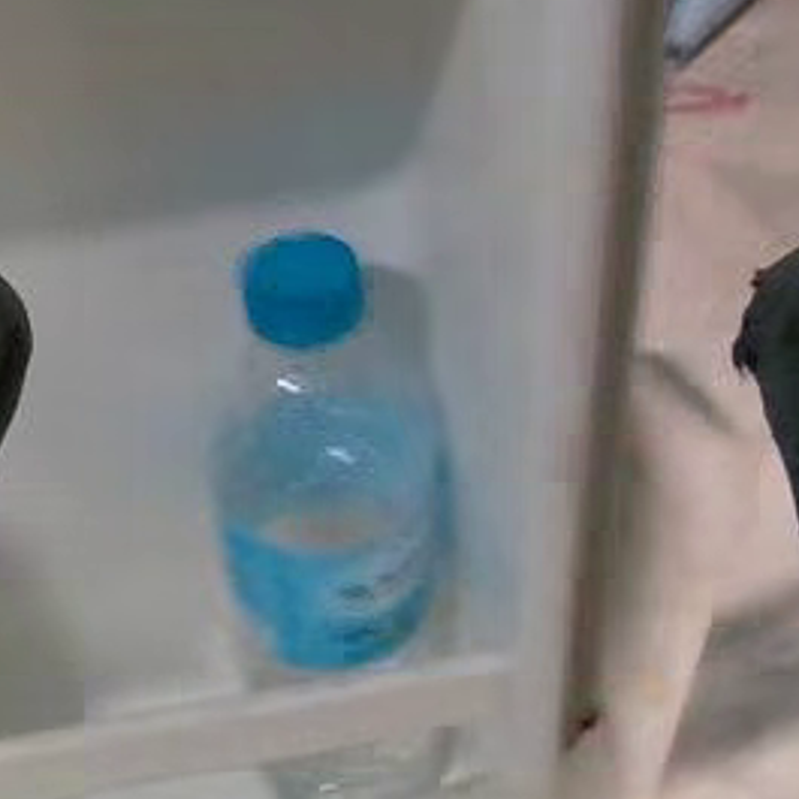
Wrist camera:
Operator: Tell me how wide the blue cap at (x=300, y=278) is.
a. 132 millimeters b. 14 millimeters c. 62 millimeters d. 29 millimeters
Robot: d
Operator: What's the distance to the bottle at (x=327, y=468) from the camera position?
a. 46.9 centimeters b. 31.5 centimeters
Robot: b
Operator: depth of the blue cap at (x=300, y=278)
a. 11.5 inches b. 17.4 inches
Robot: a
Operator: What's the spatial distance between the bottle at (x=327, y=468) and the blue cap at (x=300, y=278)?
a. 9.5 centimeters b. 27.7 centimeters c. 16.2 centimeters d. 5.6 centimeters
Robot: d
